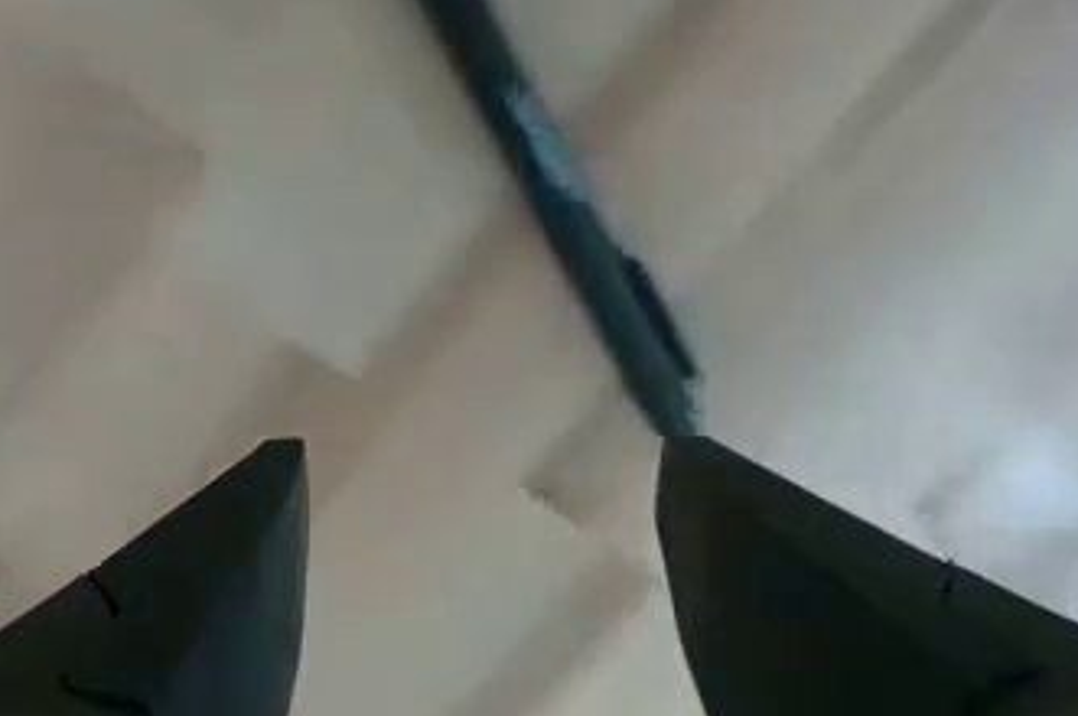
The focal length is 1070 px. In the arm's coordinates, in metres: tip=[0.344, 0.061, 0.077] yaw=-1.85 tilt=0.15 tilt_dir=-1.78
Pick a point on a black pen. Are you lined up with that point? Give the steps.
Black pen: at (493, 92)
Spot straight below the gripper: (393, 252)
Error right in the image ≈ 0.017 m
Error up in the image ≈ 0.028 m
Image right, in the arm's axes = (cos(yaw), sin(yaw)) = (cos(-1.85), sin(-1.85)) = (-0.276, -0.961)
Image up, in the arm's axes = (-sin(yaw), cos(yaw)) = (0.961, -0.276)
Move = error right · image right + error up · image up = 0.017 · (-0.276, -0.961) + 0.028 · (0.961, -0.276) = (0.022, -0.024) m
Goal = tip + move = (0.344, 0.061) + (0.022, -0.024) = (0.366, 0.037) m
Distance to move = √(0.022² + (-0.024)²) = 0.033 m
Lined up (within 0.02 m)? 0.033 ≥ 0.02, so no
